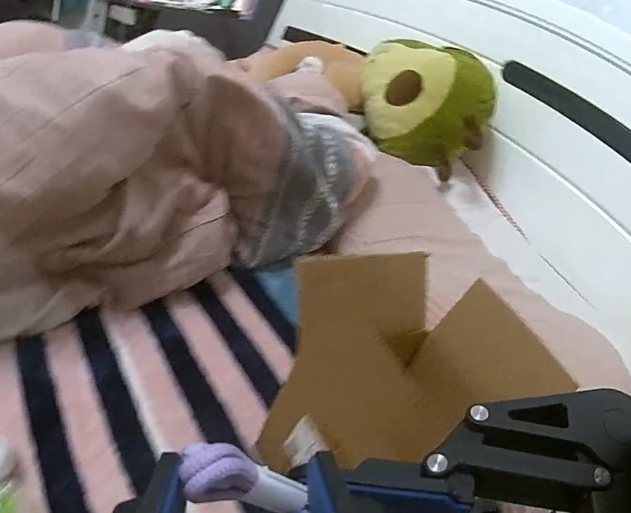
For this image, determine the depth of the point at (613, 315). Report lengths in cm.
Depth: 63.5 centimeters.
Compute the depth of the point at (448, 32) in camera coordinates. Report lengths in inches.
Its depth is about 35.5 inches.
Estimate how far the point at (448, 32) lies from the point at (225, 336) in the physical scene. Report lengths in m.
Close to 0.887 meters.
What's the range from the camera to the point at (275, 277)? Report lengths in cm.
It's about 55.8 centimeters away.
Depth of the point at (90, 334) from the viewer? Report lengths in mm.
About 379 millimeters.
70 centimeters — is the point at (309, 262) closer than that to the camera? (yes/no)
Yes.
